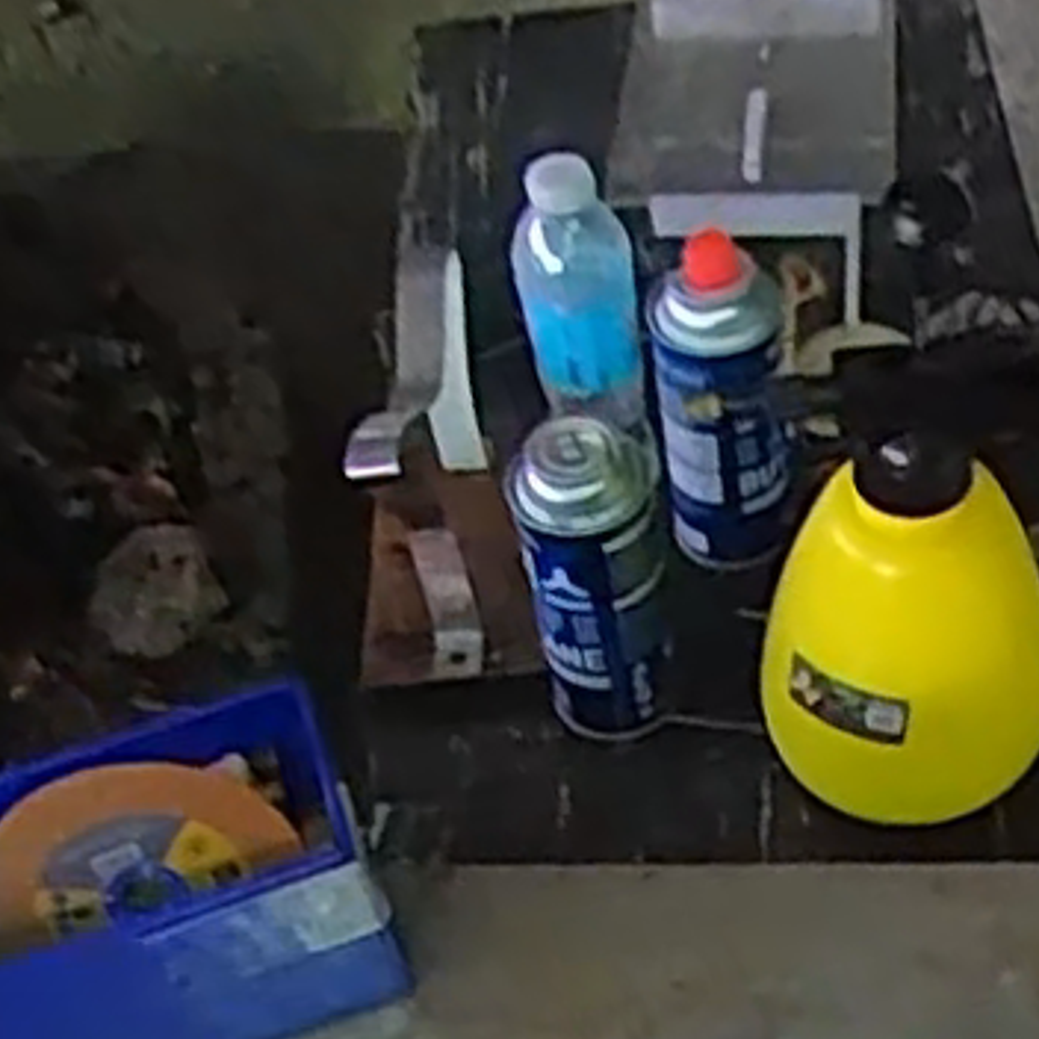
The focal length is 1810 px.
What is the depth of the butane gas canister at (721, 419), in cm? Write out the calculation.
Edges: (708, 228), (732, 569)
Actual span ≈ 17.7 cm
Apparent span = √((732 - 708)² + (569 - 228)²) = 342 px
Depth = focal length · actual span / apparent span = 1810 · 17.7 / 342 = 93.7 cm
